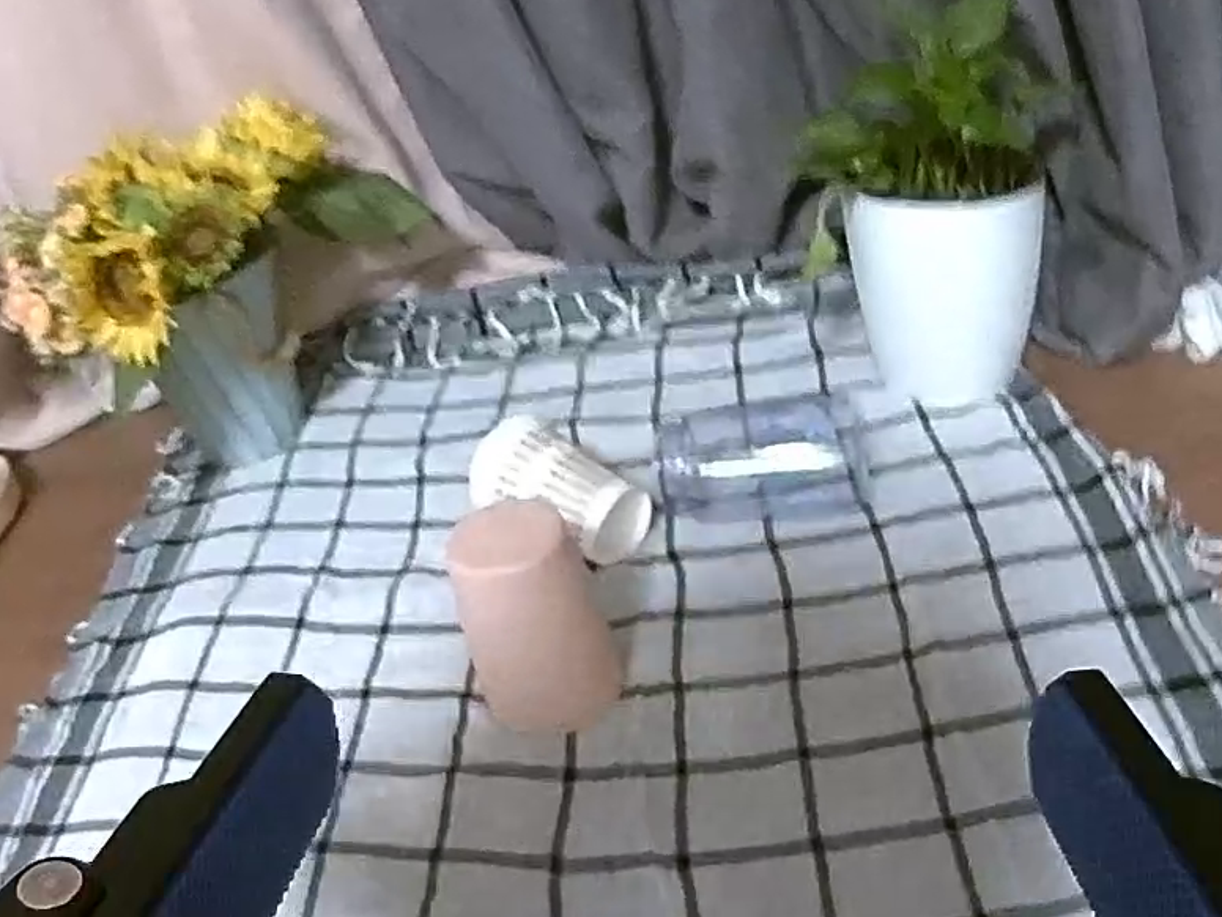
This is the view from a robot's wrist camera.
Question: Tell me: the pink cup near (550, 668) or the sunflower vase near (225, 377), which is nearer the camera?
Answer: The pink cup

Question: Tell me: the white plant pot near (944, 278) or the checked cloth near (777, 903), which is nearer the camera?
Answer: The checked cloth

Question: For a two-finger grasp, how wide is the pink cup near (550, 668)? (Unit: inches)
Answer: 2.5in

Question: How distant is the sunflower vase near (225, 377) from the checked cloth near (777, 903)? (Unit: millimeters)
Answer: 558mm

